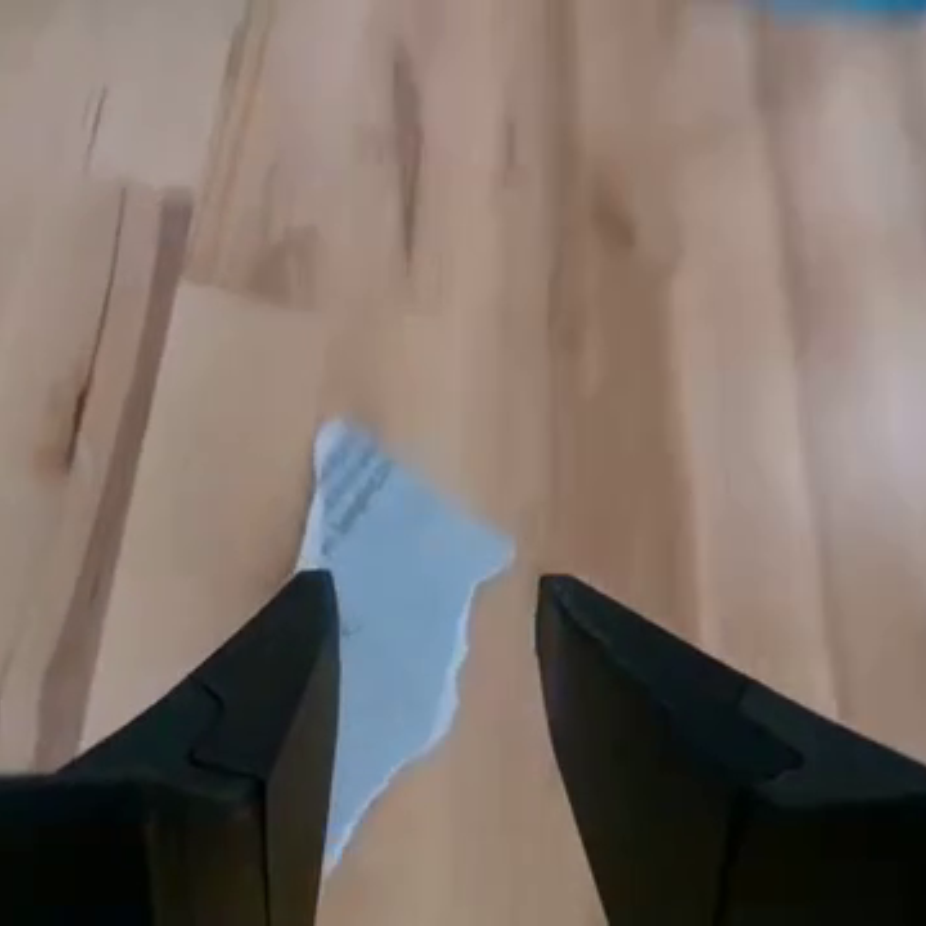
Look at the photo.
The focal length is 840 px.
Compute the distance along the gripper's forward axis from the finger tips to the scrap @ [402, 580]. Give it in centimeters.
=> 11.1
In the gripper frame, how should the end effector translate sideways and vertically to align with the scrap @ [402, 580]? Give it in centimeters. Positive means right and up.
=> [-0.1, -5.2]
